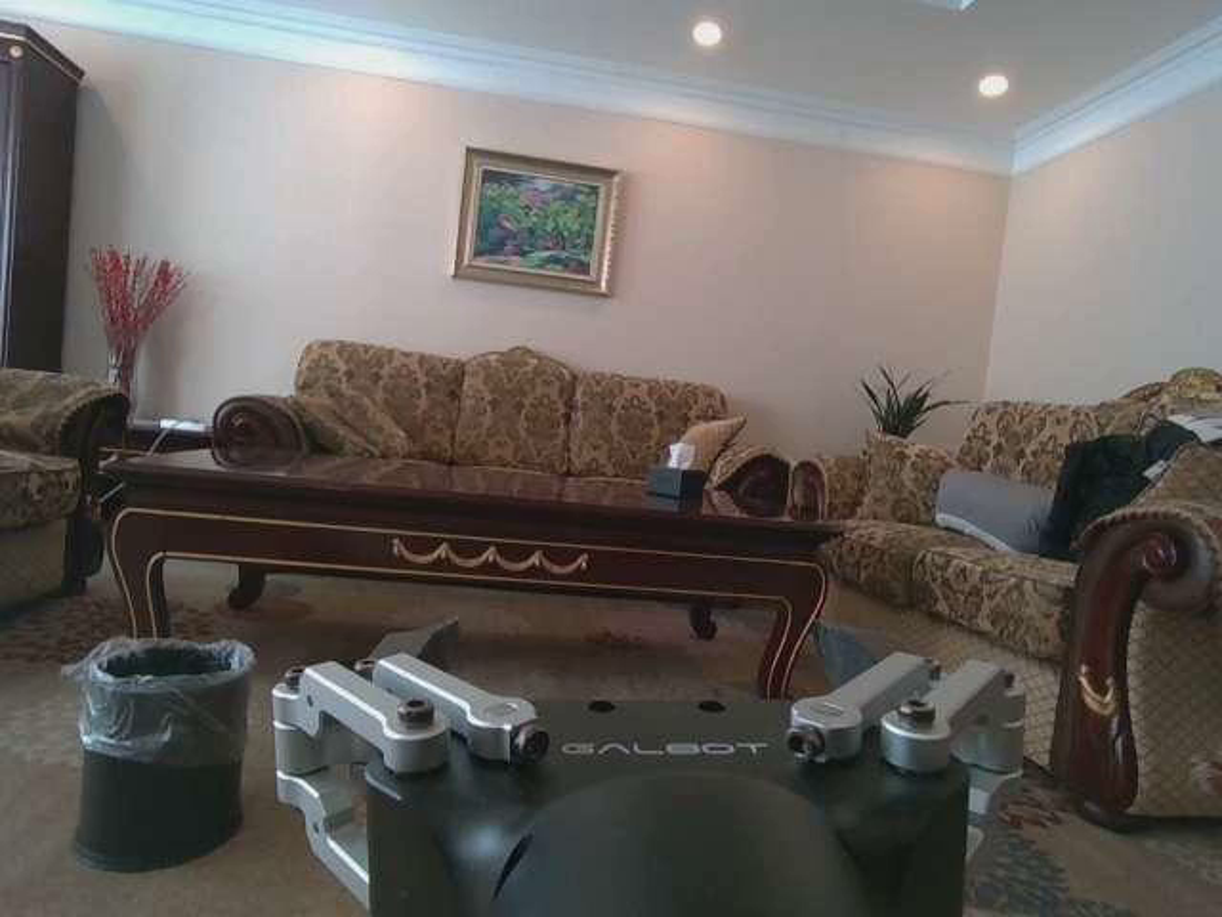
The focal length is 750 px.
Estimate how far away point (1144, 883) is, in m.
1.304
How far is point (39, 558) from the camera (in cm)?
209.1
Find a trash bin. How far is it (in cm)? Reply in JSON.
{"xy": [159, 747], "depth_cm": 105.0}
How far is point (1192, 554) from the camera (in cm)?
135.7
